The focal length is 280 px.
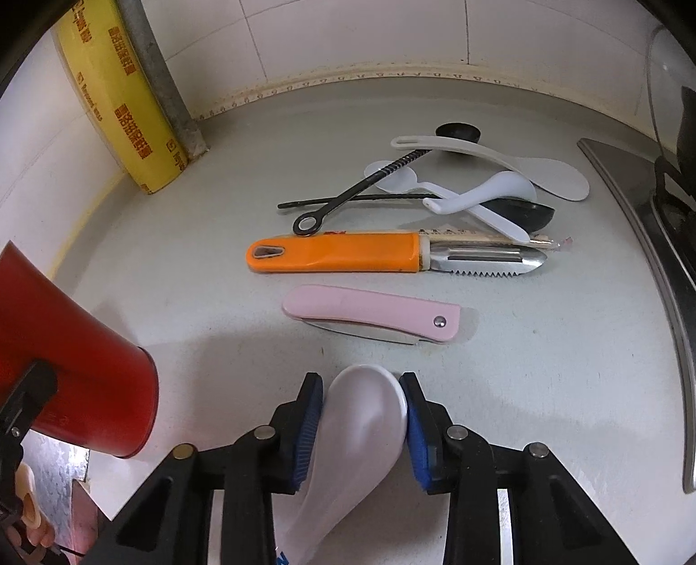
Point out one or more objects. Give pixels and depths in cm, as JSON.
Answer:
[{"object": "pink folding knife", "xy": [375, 312], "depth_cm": 14.3}, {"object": "orange peeler", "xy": [343, 256], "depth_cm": 16.2}]

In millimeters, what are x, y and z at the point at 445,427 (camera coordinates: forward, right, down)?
(76, 31, 46)

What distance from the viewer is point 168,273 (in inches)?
8.18

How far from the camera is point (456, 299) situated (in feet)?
0.477

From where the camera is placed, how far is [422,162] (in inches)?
8.80

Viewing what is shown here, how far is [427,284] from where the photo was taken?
155mm

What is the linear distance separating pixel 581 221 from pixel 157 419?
1.132 feet

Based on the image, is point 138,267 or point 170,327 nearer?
point 170,327

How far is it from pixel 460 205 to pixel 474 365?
0.093 metres

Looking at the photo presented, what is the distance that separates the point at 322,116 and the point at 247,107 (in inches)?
5.68

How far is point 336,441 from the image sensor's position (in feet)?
0.340

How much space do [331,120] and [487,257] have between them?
281 millimetres

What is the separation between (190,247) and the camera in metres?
0.220

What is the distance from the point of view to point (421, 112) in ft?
0.969

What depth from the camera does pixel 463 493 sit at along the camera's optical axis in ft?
0.149

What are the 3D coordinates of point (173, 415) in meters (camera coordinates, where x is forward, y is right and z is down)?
(0.133, -0.110, 0.080)

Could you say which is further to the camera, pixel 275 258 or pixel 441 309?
pixel 275 258

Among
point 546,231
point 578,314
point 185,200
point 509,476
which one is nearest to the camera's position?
point 509,476
